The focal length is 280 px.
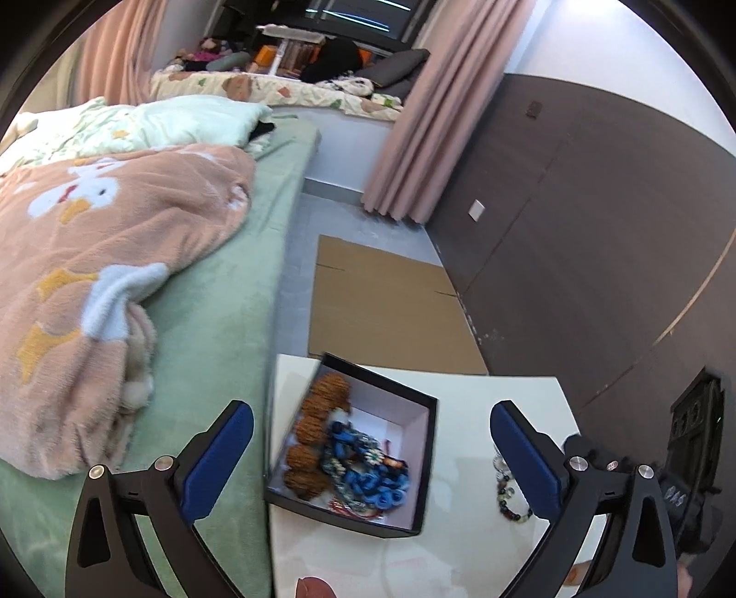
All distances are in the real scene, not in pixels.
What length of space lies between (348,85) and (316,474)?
5.817ft

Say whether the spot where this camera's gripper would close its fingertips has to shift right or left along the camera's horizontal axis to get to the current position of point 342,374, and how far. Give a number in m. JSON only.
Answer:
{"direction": "left", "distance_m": 0.022}

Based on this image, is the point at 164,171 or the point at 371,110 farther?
the point at 371,110

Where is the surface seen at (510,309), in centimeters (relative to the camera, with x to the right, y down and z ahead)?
(53.0, -3.9, 97.8)

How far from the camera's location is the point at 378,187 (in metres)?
1.410

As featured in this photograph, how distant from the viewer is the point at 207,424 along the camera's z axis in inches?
7.61

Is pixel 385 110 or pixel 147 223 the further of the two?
pixel 385 110

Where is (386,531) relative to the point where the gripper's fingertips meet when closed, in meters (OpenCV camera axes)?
(0.011, 0.107, 0.020)

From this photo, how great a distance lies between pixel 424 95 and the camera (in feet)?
3.425

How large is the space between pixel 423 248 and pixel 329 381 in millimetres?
1471

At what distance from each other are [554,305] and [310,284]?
2.830 ft

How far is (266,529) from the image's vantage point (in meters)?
0.160

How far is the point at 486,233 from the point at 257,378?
1201mm

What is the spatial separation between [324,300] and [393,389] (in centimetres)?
80.3

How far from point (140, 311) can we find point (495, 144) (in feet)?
5.023

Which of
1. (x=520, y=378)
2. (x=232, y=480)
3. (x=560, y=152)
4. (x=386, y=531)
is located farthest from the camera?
(x=560, y=152)

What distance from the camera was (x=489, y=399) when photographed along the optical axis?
1.080ft

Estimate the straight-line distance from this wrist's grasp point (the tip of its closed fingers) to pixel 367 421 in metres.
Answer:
0.134

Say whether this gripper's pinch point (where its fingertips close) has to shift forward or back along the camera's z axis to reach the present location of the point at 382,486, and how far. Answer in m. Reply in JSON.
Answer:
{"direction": "forward", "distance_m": 0.059}

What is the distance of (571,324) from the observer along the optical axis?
0.711 meters

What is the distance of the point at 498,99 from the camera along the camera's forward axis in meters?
1.075

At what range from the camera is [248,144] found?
586 millimetres

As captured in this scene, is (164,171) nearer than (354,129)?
Yes

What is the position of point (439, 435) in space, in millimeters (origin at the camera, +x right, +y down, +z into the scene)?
(72, 119, 270)

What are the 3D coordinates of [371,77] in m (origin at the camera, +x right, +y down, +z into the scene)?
(0.007, -1.474, 1.248)

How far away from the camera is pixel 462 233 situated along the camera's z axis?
1.356 metres

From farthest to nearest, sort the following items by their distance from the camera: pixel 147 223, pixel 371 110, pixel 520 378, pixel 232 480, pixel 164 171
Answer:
pixel 371 110 > pixel 520 378 > pixel 164 171 > pixel 147 223 > pixel 232 480
